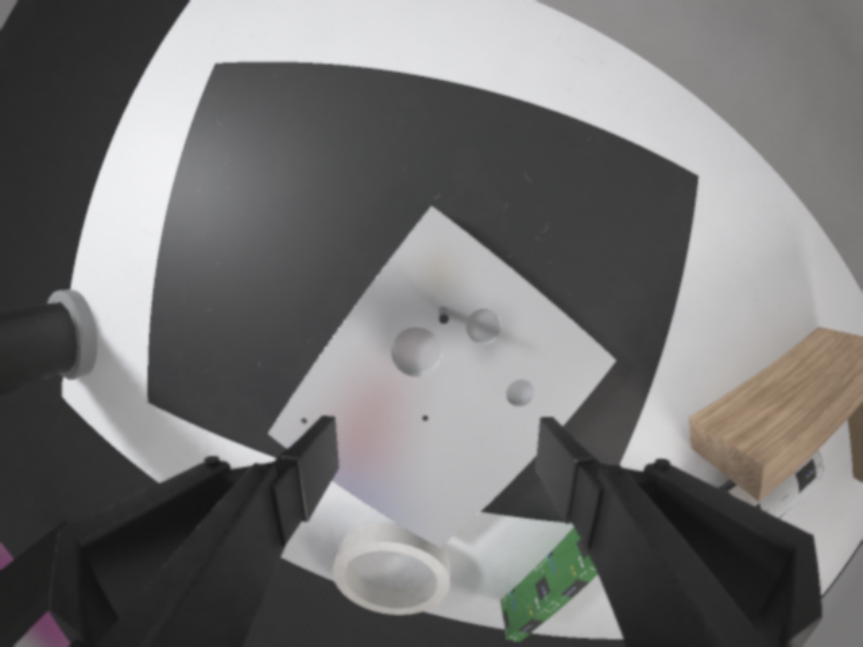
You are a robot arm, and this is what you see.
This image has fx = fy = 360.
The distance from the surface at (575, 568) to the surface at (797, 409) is 0.21 m.
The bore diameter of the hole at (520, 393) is 0.02 m.
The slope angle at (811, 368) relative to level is 90°.
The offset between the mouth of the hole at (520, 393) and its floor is 0.01 m.
